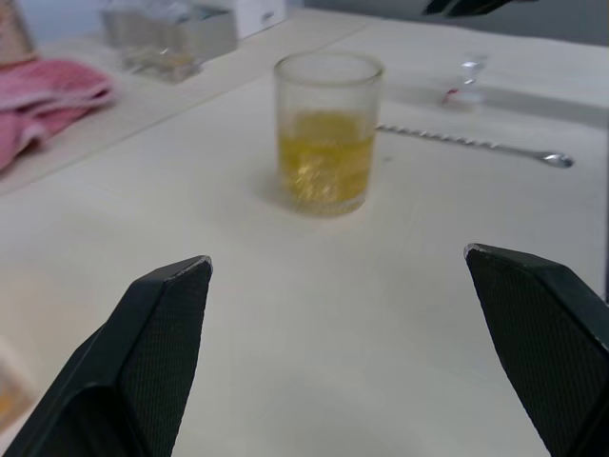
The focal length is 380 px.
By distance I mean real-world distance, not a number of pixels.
Straight-line distance, the spot at column 137, row 32 to the spot at column 336, row 198: 358 millimetres.
From the lens, the spot at column 127, row 417 is about 57 millimetres away.
Relative to the camera, the spot at column 137, row 32 is deeper than the spot at column 551, row 395 by 379 millimetres.
Between the spot at column 336, row 198 and the spot at column 160, row 270, the greater distance from the camera belongs to the spot at column 336, row 198.
From the lens, the spot at column 462, row 159 is about 327 millimetres away.
As the crow flies, the spot at column 551, row 395 to the spot at column 160, row 270 is 80 millimetres.
